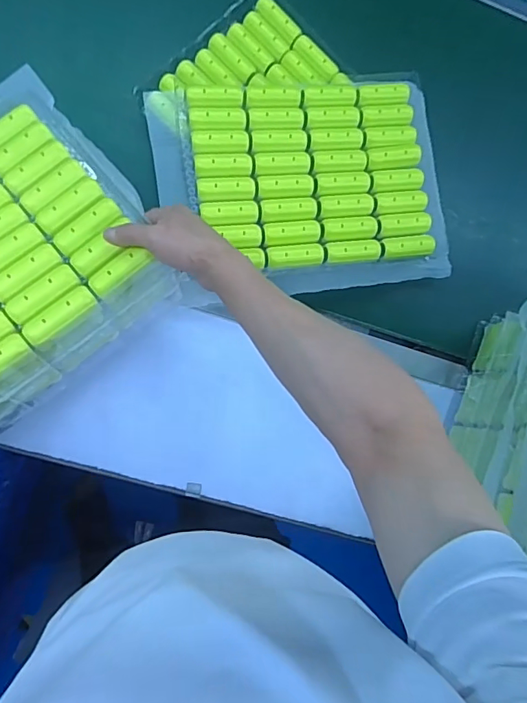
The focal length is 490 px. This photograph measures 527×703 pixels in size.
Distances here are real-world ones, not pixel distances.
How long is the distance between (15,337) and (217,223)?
0.282 metres

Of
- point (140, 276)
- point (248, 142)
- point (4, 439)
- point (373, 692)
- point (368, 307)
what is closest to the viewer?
point (373, 692)

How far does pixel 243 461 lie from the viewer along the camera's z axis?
0.708m

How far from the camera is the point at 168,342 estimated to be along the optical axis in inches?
27.16

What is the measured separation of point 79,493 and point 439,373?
1.010 metres

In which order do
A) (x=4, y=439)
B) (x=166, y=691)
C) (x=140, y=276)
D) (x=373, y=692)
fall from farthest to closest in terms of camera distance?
(x=4, y=439) → (x=140, y=276) → (x=166, y=691) → (x=373, y=692)

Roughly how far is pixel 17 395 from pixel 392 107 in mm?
619

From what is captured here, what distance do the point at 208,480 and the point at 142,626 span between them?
1.238 ft

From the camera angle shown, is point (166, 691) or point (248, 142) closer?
point (166, 691)

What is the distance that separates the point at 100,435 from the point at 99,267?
256mm

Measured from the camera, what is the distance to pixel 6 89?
1.865 feet

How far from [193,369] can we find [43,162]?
0.319 meters

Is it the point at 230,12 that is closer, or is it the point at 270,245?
the point at 270,245

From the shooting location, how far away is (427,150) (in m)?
0.739

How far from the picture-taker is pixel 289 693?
238 mm

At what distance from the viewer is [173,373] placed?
0.696m

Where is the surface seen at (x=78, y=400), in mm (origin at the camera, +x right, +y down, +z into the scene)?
(-245, 65, 653)

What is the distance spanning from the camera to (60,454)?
2.088 feet

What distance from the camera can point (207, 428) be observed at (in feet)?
2.320

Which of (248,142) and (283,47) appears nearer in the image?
(248,142)

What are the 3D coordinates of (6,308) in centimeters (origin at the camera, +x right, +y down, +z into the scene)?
(-25.6, -4.3, 49.0)

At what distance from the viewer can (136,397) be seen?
68.0 cm

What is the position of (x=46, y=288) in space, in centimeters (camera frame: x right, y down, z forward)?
(-21.9, -6.4, 49.6)
